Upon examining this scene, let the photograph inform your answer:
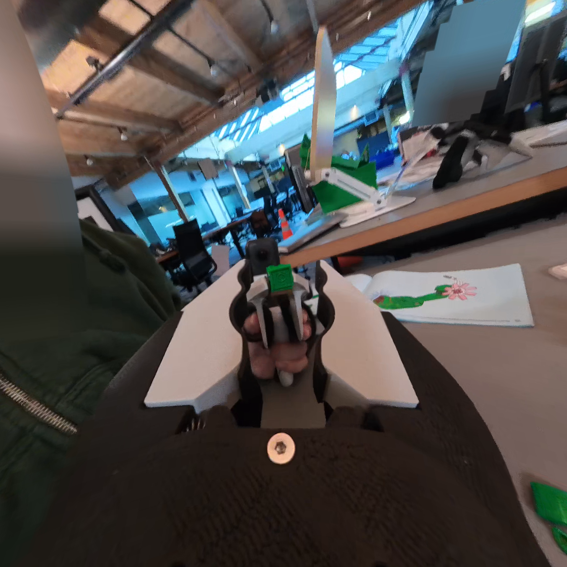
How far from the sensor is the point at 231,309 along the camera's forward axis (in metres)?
0.096

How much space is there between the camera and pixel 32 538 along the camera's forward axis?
139mm

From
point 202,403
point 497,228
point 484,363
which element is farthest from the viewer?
point 497,228

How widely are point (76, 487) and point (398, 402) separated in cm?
7.4

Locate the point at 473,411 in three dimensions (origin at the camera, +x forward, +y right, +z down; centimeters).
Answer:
(6.0, 4.8, 3.3)

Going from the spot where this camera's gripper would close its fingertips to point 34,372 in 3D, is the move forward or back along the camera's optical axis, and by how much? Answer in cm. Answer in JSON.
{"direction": "forward", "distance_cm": 2.0}

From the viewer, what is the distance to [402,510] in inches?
1.65

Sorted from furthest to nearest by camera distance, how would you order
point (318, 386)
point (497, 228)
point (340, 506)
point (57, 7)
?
point (57, 7)
point (497, 228)
point (318, 386)
point (340, 506)

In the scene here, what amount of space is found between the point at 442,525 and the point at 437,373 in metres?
0.038

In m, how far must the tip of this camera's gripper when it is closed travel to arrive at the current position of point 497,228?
0.496

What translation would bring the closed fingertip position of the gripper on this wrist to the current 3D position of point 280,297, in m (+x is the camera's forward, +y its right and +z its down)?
(0.099, -0.003, 0.028)

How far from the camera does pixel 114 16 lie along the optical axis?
2.756m

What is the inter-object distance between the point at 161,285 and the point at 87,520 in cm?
34.5

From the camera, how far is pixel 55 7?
1716mm

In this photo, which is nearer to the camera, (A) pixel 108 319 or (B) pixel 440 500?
(B) pixel 440 500

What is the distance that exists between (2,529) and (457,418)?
240 millimetres

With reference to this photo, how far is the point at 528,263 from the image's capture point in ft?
1.018

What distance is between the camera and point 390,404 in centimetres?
6.2

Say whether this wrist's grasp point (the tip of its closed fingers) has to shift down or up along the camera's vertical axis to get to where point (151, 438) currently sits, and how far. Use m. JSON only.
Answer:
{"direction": "down", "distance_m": 0.050}

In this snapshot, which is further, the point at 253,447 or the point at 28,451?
the point at 28,451

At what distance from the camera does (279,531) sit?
0.040 m

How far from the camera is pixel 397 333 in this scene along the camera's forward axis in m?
0.083

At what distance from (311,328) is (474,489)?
0.713 feet

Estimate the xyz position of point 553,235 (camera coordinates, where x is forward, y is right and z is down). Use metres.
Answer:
(0.342, 0.388, -0.069)

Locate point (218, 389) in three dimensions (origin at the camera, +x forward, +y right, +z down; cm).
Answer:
(6.7, -1.8, 3.0)

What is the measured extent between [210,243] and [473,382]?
4.795 metres

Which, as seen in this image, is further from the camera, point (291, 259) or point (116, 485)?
point (291, 259)
